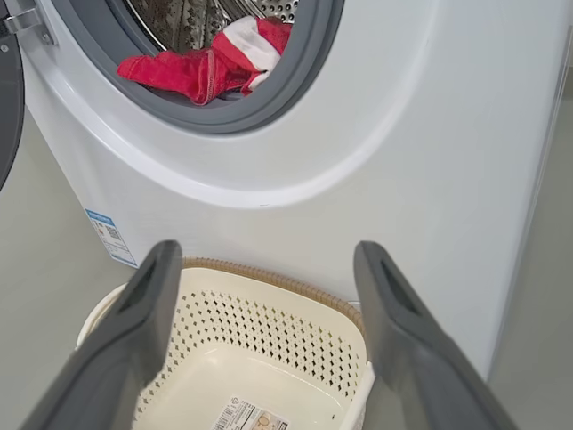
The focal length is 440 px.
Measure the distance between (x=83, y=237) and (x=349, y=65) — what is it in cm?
71.7

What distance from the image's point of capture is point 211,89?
0.470 m

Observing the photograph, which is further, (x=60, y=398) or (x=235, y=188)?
(x=235, y=188)

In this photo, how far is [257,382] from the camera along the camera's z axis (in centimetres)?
55.3

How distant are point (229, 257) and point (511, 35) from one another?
38.2cm

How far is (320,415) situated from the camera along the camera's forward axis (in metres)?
0.512

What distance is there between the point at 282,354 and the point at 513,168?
366 mm

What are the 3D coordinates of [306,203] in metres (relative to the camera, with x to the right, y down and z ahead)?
(0.017, -0.011, 0.411)

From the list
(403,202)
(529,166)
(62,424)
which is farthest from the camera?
(403,202)

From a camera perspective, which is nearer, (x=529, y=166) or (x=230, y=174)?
(x=529, y=166)

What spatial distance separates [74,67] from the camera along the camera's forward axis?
49.5 centimetres

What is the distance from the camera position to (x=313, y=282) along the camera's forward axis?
1.589ft

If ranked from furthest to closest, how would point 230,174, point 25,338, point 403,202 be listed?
1. point 25,338
2. point 230,174
3. point 403,202

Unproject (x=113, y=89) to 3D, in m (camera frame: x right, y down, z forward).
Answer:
(-0.199, -0.143, 0.486)

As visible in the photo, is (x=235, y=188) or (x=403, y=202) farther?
(x=235, y=188)

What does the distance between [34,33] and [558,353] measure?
723 millimetres

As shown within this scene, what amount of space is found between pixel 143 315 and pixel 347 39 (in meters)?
0.287

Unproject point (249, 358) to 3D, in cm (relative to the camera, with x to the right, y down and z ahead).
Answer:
(-5.2, 19.2, 57.9)

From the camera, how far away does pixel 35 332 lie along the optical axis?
2.209 feet

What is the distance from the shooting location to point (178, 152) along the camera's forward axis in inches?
19.41

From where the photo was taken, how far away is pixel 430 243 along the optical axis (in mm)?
370

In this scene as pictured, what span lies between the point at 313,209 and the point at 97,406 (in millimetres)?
355

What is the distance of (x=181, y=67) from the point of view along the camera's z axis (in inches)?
18.45
